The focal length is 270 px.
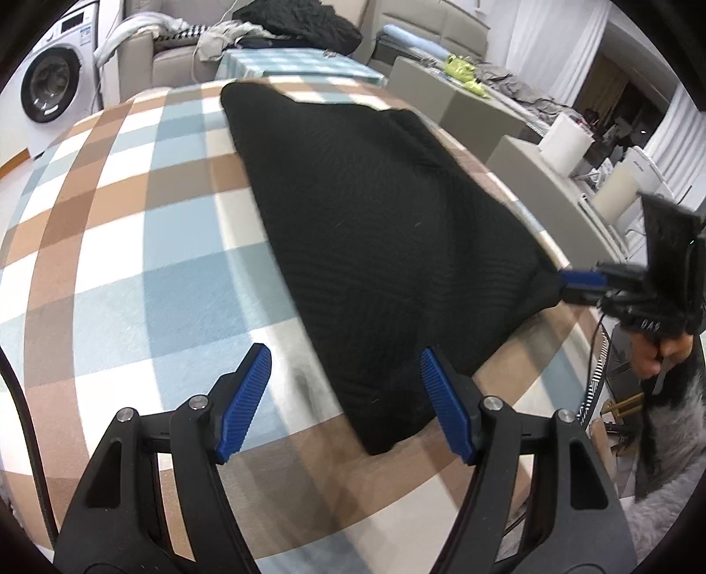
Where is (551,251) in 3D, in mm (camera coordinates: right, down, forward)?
(304, -43, 319)

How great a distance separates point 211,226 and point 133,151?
192 millimetres

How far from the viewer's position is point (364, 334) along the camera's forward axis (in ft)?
0.511

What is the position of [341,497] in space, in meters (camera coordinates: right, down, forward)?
(-0.003, 0.123, 0.117)

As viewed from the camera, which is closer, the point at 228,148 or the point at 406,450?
the point at 406,450

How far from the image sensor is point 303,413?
14.1 cm

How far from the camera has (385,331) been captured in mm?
159

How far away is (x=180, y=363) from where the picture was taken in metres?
0.136

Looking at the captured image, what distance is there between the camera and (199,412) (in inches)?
2.57

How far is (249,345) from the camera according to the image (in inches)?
6.13

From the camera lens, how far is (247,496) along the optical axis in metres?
0.104

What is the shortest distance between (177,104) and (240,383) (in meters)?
0.452

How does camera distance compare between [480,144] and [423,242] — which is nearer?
[423,242]

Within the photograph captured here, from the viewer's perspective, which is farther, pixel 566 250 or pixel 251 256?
pixel 566 250

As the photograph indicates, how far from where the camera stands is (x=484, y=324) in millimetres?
178

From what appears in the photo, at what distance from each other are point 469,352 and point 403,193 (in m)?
0.142

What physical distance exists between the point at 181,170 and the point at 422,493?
34.1 centimetres
